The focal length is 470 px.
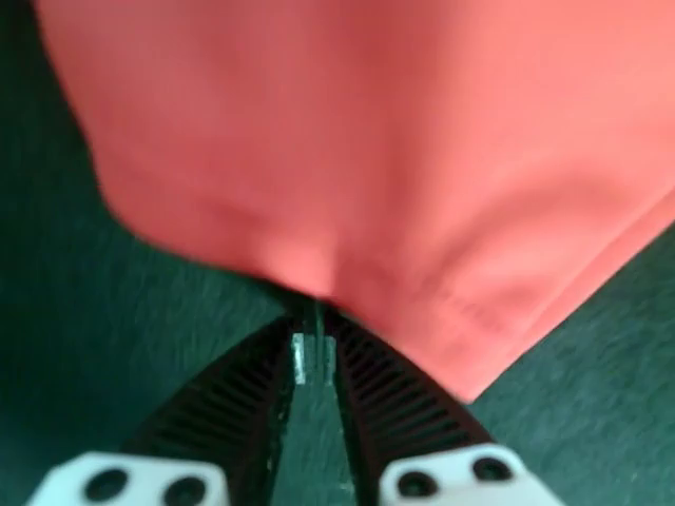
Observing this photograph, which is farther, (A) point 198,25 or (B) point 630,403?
(B) point 630,403

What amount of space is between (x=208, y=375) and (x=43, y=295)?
6.4cm

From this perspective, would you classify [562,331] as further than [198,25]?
Yes

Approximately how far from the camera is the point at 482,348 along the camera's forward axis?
133mm

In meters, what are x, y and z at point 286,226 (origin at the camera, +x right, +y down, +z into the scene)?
(-0.017, -0.007, 0.120)

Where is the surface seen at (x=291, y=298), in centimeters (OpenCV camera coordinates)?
(-1.7, 1.2, 13.0)

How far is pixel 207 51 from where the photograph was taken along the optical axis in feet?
0.333

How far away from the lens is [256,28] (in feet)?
0.325

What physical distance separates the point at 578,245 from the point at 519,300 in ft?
0.067

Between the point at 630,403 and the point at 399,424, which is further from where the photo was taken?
the point at 630,403

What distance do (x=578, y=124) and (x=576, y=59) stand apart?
0.046ft

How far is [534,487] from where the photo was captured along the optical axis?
0.242 feet

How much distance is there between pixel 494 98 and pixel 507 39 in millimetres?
12

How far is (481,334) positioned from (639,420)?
62 mm

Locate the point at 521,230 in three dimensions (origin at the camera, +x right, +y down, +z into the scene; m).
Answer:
(0.042, -0.006, 0.117)

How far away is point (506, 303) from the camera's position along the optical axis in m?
0.126

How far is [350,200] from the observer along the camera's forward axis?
4.59 inches

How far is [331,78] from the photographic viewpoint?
0.103 metres

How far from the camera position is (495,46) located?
0.100 m

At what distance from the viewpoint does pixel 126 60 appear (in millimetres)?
103

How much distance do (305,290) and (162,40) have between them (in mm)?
67
